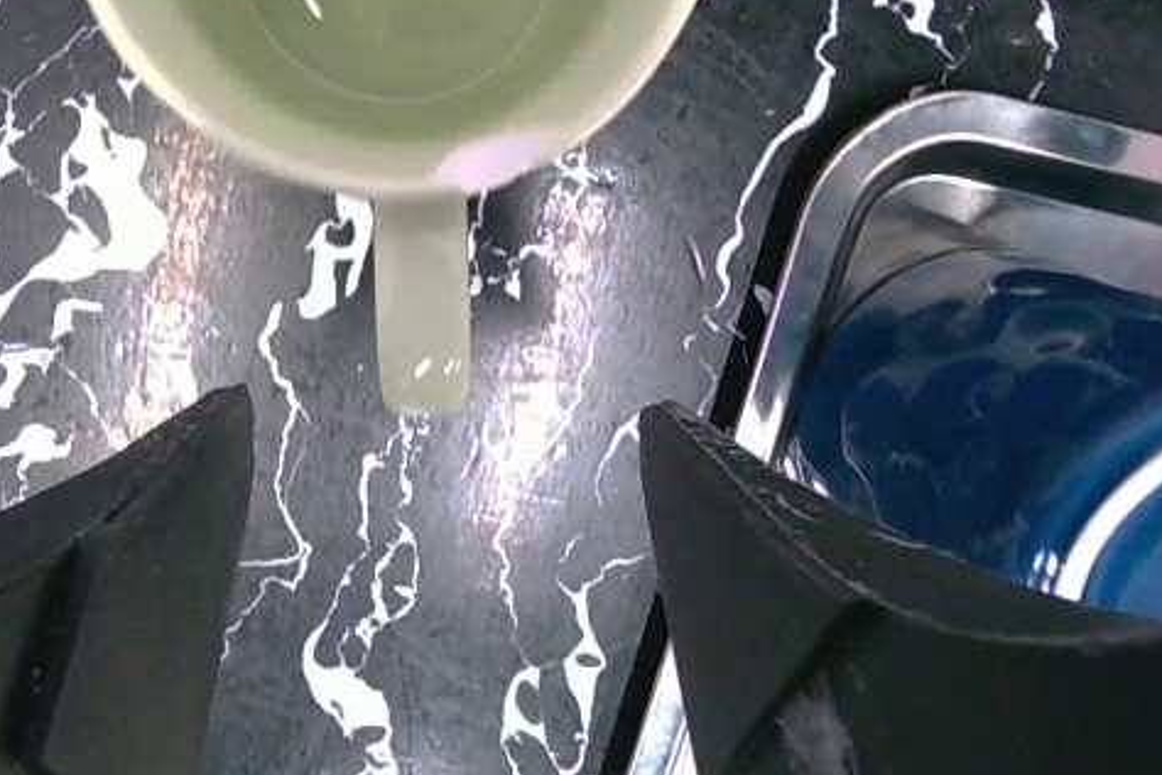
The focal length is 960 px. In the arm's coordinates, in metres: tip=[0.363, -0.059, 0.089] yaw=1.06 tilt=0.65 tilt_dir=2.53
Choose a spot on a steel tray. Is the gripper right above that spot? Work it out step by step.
Steel tray: at (832, 187)
Spot straight below the gripper: (450, 408)
Gap right in the picture ≈ 0.090 m
Gap up in the picture ≈ 0.029 m
Picture right, in the arm's axes = (cos(yaw), sin(yaw)) = (cos(1.06), sin(1.06)) = (0.489, 0.872)
Picture up, in the arm's axes = (-sin(yaw), cos(yaw)) = (-0.872, 0.489)
Move = gap right * picture right + gap up * picture up = 0.090 * (0.489, 0.872) + 0.029 * (-0.872, 0.489) = (0.019, 0.093) m
Target = tip + move = (0.363, -0.059) + (0.019, 0.093) = (0.382, 0.034) m
Length of the move = sqrt(0.019^2 + 0.093^2) = 0.095 m
Lined up (within 0.02 m)? 0.095 >= 0.02, so no
